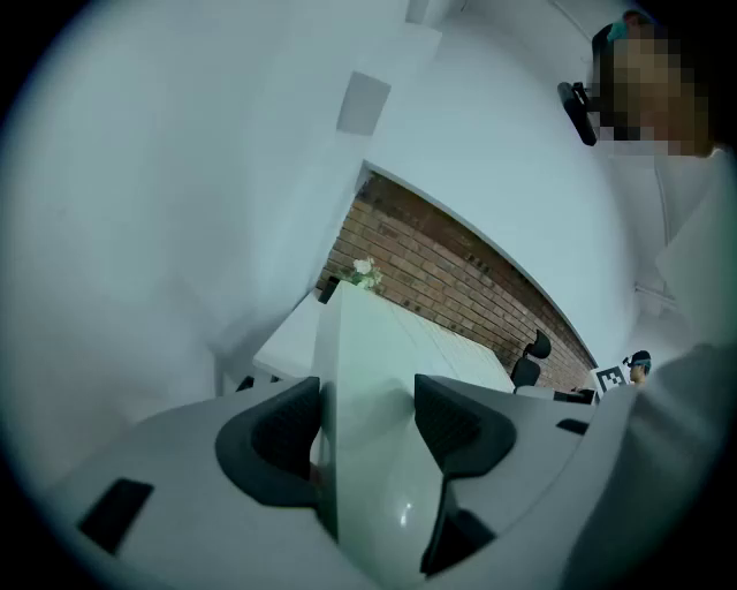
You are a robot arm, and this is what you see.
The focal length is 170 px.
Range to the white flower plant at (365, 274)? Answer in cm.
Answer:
81.0 cm
